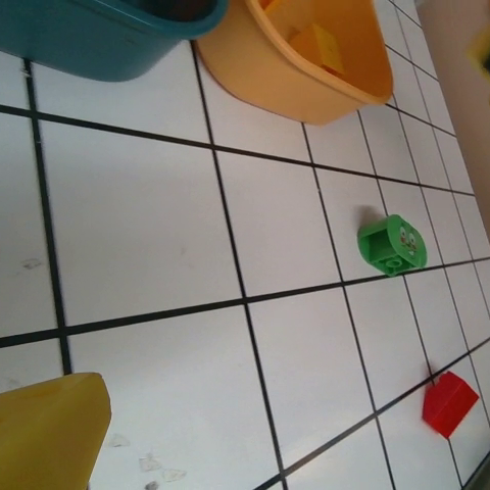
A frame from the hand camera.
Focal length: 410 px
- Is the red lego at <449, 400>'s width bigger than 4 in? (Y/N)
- N
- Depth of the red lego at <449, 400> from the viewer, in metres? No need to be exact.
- The depth is 0.34 m.
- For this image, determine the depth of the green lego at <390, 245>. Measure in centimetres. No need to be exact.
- Around 34 cm.
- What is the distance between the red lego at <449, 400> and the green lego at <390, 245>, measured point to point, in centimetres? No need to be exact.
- 14 cm or so.
